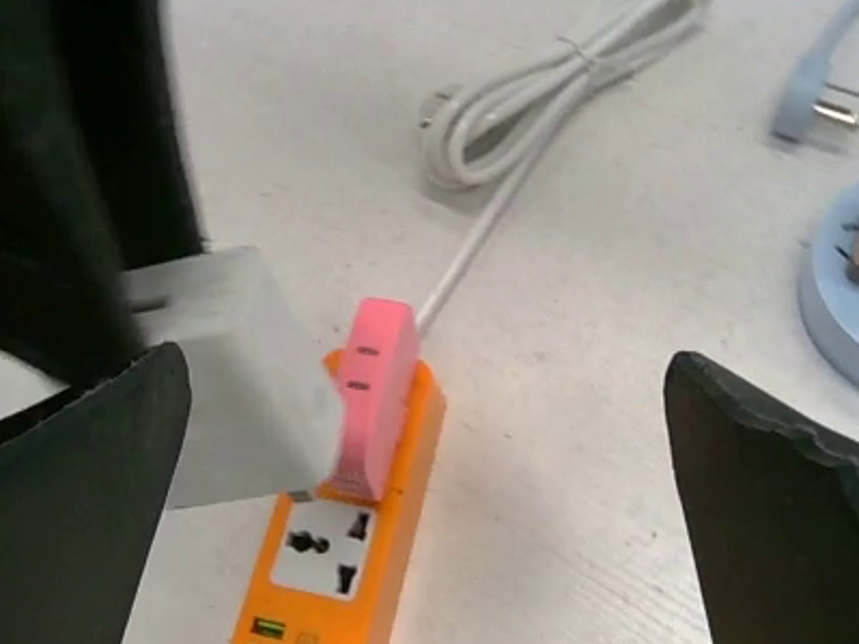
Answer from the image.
If both were the same real size, which would look bigger in the photo: the pink plug at (375, 390) or the adapter at (227, 378)?
[A] the adapter [B] the pink plug
[A]
False or true: from the camera, it is false that the pink plug at (375, 390) is left of the adapter at (227, 378)?
[A] true [B] false
[A]
From the camera's view, to sweep the adapter at (227, 378) away from the gripper, do you sweep to the left?
[A] no [B] yes
[B]
Does the pink plug at (375, 390) fail to be farther from the camera than the adapter at (227, 378)?
[A] yes [B] no
[B]
